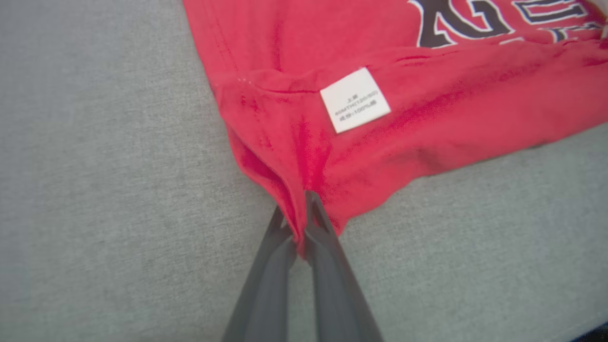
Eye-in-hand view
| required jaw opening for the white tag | 30 mm. |
